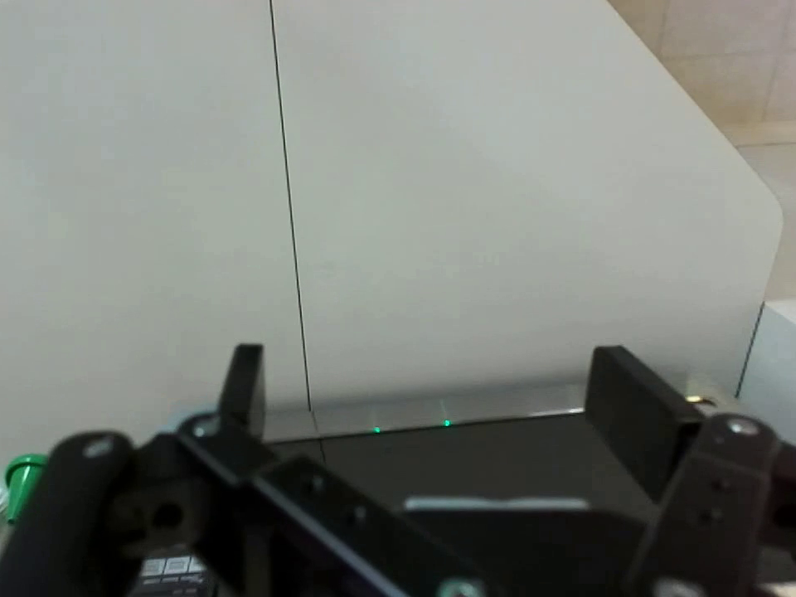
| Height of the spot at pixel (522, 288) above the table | 0.0 inches |
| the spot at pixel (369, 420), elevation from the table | 2.4 inches |
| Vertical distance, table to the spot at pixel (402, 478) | 5.6 inches |
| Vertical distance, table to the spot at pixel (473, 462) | 5.2 inches |
